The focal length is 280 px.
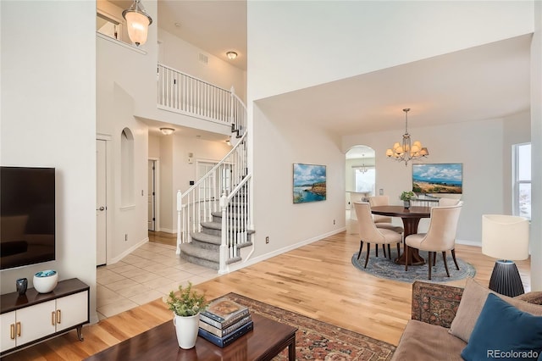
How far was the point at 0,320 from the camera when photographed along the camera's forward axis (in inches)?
79.0

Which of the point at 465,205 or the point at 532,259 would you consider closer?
the point at 532,259

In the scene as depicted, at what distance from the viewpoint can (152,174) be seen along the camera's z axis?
7551mm

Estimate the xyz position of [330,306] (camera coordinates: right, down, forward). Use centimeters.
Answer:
(66, 138, 308)

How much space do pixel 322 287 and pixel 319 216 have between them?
2.99 m

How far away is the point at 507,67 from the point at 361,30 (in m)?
1.72

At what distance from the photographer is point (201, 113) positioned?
6.74m

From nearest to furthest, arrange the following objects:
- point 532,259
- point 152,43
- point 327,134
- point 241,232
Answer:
point 532,259
point 241,232
point 152,43
point 327,134

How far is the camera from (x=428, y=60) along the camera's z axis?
3.04m

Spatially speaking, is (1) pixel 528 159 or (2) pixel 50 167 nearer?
(2) pixel 50 167

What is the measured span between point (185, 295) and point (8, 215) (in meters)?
1.70

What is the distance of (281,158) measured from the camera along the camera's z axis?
534cm

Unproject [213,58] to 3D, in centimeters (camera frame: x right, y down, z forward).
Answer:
(-171, -363, 834)

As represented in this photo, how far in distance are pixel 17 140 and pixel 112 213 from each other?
8.88 feet

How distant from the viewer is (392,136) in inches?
271

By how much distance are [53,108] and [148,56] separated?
3648mm

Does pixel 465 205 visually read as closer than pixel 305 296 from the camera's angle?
No

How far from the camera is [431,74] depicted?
3441 mm

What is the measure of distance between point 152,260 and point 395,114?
17.0ft

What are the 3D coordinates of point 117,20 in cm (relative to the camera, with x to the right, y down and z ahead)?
(-316, -329, 575)

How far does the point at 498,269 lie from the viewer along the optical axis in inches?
85.7

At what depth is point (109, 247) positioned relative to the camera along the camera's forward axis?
4660 millimetres

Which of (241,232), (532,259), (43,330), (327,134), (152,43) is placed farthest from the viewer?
(327,134)
